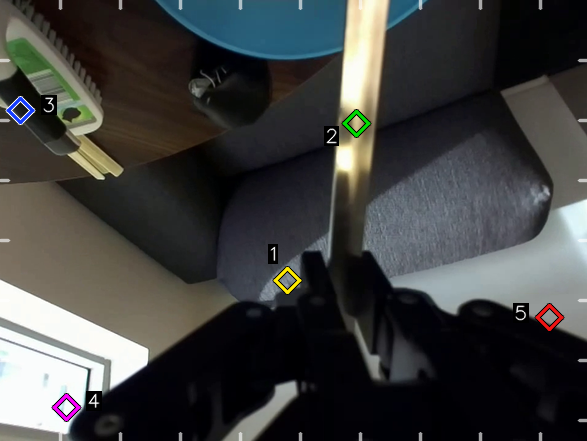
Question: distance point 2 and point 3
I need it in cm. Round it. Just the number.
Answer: 22

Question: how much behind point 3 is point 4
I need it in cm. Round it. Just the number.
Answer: 89

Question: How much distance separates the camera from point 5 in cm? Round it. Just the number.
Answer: 126

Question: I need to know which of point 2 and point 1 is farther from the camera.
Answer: point 1

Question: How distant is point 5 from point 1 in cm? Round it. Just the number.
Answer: 71

